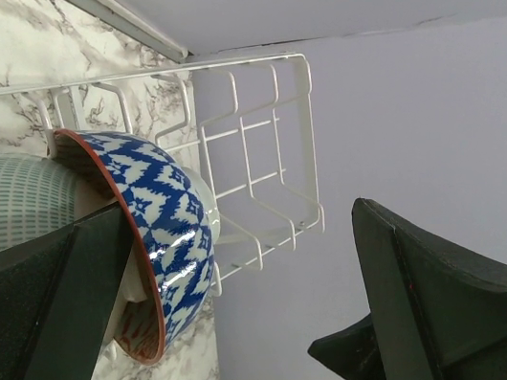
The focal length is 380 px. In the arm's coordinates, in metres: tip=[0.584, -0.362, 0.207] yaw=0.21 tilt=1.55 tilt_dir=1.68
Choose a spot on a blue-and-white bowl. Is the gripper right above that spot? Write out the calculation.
Blue-and-white bowl: at (124, 165)
Spot straight below the gripper: (180, 212)
Offset right in the image ≈ -0.017 m
Offset up in the image ≈ 0.014 m
Image right, in the arm's axes = (cos(yaw), sin(yaw)) = (cos(0.21), sin(0.21)) = (0.978, 0.208)
Image up, in the arm's axes = (-sin(yaw), cos(yaw)) = (-0.208, 0.978)
Move = offset right * image right + offset up * image up = -0.017 * (0.978, 0.208) + 0.014 * (-0.208, 0.978) = (-0.020, 0.010) m
Target = tip + move = (0.584, -0.362) + (-0.020, 0.010) = (0.564, -0.352) m
Distance to move = sqrt((-0.020)^2 + 0.010^2) = 0.022 m
Lined up (within 0.02 m)? 0.022 >= 0.02, so no
